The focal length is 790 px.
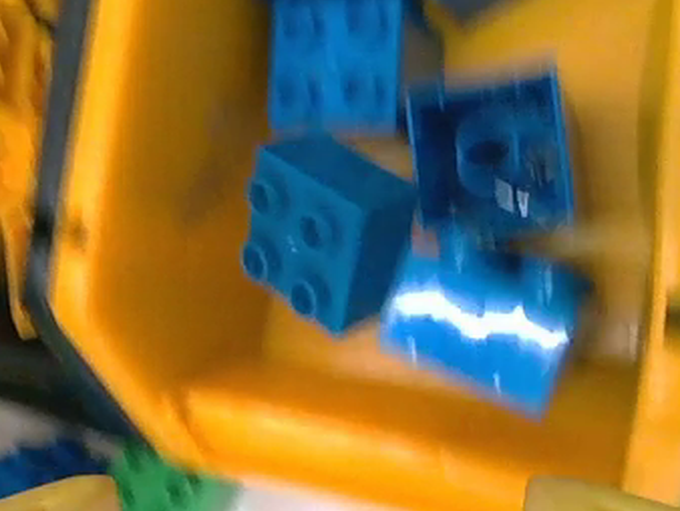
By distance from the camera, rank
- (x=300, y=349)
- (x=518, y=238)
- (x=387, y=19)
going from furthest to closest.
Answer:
(x=300, y=349), (x=518, y=238), (x=387, y=19)

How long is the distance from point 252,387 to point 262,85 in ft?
0.25

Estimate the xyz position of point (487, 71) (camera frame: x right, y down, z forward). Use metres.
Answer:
(0.038, -0.048, 0.206)

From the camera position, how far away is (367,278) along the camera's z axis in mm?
161

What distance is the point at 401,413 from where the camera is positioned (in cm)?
18.3

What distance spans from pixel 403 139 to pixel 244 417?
0.07 meters

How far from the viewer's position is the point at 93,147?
159mm

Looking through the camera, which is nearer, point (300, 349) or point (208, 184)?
point (208, 184)

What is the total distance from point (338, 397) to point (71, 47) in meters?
0.10

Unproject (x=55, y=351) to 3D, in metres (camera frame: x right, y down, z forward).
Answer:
(-0.064, 0.021, 0.176)

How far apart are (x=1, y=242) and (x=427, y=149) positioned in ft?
0.52

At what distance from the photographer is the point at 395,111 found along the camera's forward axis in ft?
0.57

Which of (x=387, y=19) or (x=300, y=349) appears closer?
(x=387, y=19)

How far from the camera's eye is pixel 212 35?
18.1 cm

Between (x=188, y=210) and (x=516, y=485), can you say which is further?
(x=188, y=210)

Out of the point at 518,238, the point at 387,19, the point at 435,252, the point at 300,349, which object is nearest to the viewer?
the point at 435,252

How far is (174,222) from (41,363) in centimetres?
6.3

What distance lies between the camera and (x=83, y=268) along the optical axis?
0.522ft

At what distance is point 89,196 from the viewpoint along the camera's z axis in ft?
0.52

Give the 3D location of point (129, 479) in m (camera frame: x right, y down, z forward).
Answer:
(-0.059, 0.063, 0.225)

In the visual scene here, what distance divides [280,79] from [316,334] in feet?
0.24

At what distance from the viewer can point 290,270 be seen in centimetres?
16.6

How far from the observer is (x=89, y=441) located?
0.25 m
